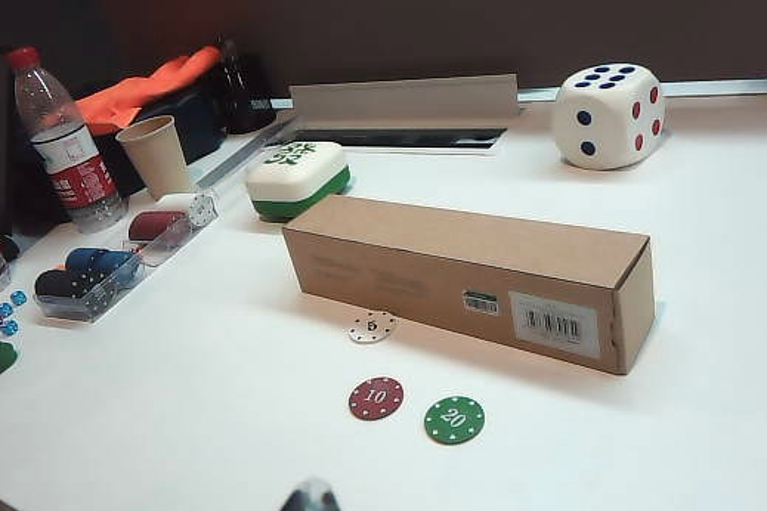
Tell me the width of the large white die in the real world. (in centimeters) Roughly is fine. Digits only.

11

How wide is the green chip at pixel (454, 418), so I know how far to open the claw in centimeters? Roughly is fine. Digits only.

4

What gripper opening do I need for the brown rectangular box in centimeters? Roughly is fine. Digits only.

9

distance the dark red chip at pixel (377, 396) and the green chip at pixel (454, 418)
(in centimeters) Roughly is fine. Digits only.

6

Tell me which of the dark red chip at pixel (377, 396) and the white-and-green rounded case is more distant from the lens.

white-and-green rounded case

